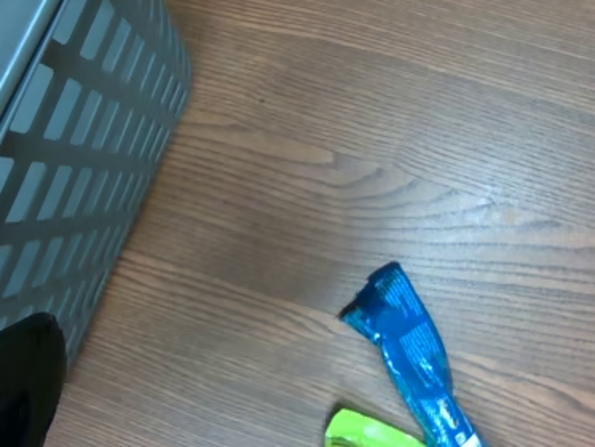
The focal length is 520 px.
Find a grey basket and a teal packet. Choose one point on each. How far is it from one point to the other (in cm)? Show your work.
Grey basket: at (3, 66), depth: about 15.0 cm
Teal packet: at (386, 313), depth: about 38.0 cm
Offset across the image: about 19.6 cm
Depth offset = 38.0 - 15.0 = 23.0 cm
Straight-line distance = sqrt(offset across the image^2 + depth offset^2) = sqrt(19.6^2 + 23.0^2) = 30.2 cm
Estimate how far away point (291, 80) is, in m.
0.429
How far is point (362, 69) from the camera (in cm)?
42.9
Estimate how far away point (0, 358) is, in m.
0.077
